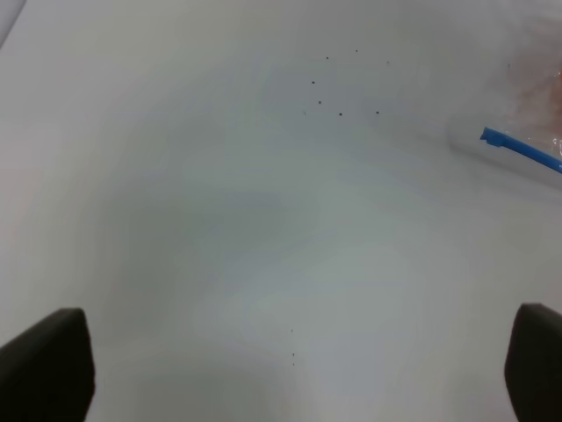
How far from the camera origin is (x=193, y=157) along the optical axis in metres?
0.399

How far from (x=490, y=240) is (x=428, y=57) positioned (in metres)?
0.177

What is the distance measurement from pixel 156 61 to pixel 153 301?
0.702 feet

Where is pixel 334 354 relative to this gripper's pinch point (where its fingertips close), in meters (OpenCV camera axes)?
(0.026, 0.055, 0.200)

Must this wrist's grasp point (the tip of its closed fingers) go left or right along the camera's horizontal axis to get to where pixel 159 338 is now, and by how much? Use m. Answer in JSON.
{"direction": "left", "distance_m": 0.081}

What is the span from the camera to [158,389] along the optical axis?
1.023 ft

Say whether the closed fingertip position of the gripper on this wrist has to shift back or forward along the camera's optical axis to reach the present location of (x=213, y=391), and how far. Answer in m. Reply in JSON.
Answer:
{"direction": "forward", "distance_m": 0.188}

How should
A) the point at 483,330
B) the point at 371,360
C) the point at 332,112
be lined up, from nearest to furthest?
the point at 483,330 < the point at 371,360 < the point at 332,112

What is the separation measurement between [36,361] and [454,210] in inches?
12.88

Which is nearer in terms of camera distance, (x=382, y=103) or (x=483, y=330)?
(x=483, y=330)

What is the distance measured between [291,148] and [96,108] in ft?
0.516

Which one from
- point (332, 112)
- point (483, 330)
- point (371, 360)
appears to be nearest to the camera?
point (483, 330)

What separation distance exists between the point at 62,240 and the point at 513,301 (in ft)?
0.980

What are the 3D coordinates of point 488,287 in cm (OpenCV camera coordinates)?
(13.2, 4.7, 34.9)

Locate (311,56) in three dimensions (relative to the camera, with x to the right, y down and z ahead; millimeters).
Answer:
(22, -134, 455)

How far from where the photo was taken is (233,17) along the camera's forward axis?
1.570 feet

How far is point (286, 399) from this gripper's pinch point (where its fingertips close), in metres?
0.202

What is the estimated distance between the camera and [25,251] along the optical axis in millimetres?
357

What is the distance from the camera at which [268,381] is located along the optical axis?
12.41 inches

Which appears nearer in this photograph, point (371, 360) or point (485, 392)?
point (485, 392)

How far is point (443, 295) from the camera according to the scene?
34.5 centimetres

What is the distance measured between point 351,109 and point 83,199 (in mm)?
214

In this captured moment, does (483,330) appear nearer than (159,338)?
Yes

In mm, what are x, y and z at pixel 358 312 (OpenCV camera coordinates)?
(46, 62, 338)

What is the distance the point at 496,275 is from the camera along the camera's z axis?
353 mm

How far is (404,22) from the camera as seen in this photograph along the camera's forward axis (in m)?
0.478

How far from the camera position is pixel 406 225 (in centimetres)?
37.1
